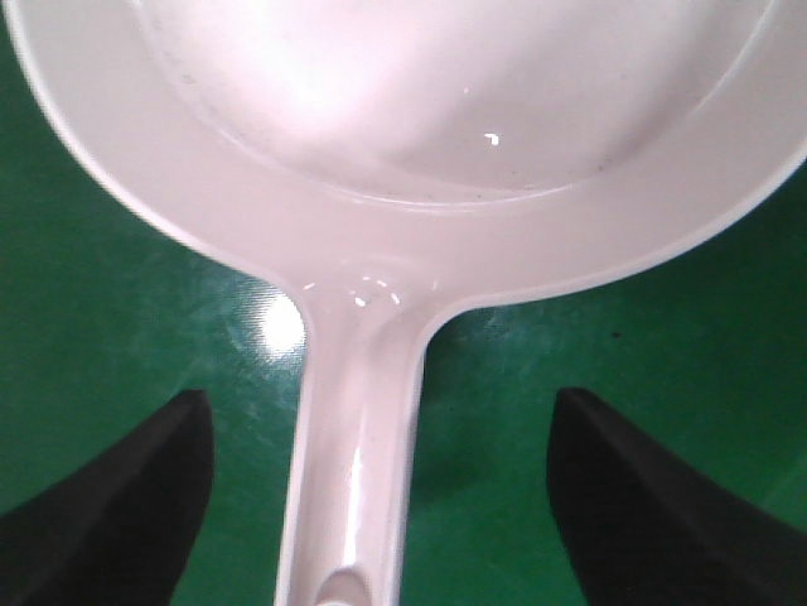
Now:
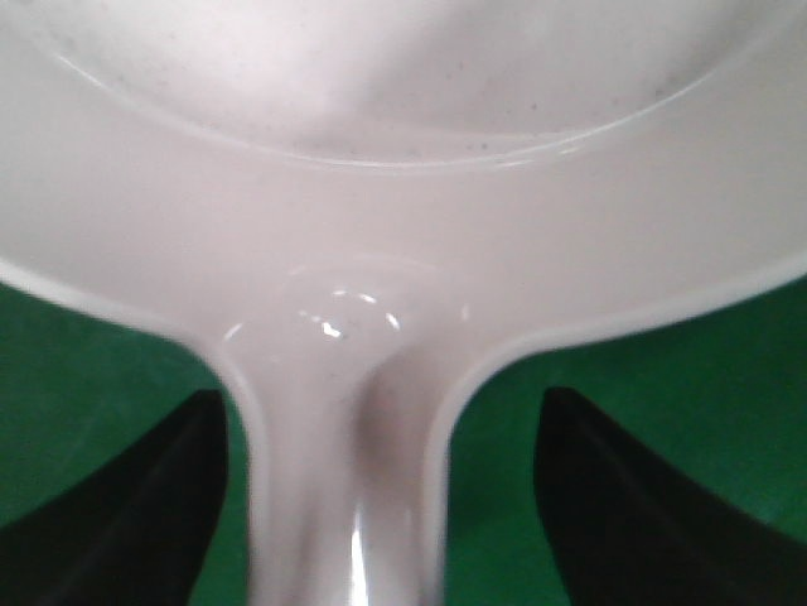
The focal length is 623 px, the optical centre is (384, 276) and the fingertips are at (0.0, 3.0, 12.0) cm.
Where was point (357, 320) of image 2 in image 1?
[378, 297]
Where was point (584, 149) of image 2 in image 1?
[545, 202]
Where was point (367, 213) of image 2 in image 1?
[392, 231]
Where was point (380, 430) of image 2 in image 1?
[383, 358]
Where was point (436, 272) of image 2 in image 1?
[424, 268]
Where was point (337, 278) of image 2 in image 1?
[365, 268]
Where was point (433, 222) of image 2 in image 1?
[435, 241]
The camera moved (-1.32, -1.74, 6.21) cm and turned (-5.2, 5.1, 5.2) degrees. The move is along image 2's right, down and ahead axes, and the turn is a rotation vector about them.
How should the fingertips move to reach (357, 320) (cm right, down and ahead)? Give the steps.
Match in image 1: (378, 297)
Lens distortion: small
With the camera's turn undone = (378, 297) rotated by (5.2, -5.1, -5.2) degrees = (322, 243)
Parallax in y = 243 − 320 = -77 px
Pixels from centre = 243 − 276 = -33 px
Depth = (focal length × move down − pixels from centre × move ahead) ÷ parallax = (623 × (-1.74) − (-33) × 6.21) ÷ (-77) = (-1084.02 − (-204.93)) ÷ (-77) = -879.09 ÷ (-77) = 11.4 cm
Right of the camera = (x − centre x) × depth ÷ focal length = (357 − 384) × 11.4 ÷ 623 = -0.5 cm
Down from the camera = (y − centre y) × depth ÷ focal length = (320 − 276) × 11.4 ÷ 623 = 0.8 cm
From the fingertips = (right, down, depth) − fingertips = (-0.5, 0.8, 11.4) − (0.0, 3.0, 12.0) = (-0.5, -2.2, -0.6) cm
Between the fingers? no
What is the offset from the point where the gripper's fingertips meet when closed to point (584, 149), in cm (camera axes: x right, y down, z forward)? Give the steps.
Match in image 1: (545, 202)
Lens distortion: small
With the camera's turn undone = (545, 202) rotated by (5.2, -5.1, -5.2) degrees = (479, 134)
Parallax in x = 479 − 584 = -105 px
Pixels from centre = 479 − 384 = 95 px
Depth = (focal length × move right − pixels from centre × move ahead) ÷ parallax = (623 × (-1.32) − 95 × 6.21) ÷ (-105) = (-822.36 − 589.95) ÷ (-105) = -1412.31 ÷ (-105) = 13.5 cm
Right of the camera = (x − centre x) × depth ÷ focal length = (584 − 384) × 13.5 ÷ 623 = 4.3 cm
Down from the camera = (y − centre y) × depth ÷ focal length = (149 − 276) × 13.5 ÷ 623 = -2.8 cm
From the fingertips = (right, down, depth) − fingertips = (4.3, -2.8, 13.5) − (0.0, 3.0, 12.0) = (4.3, -5.8, 1.5) cm
Between the fingers? no
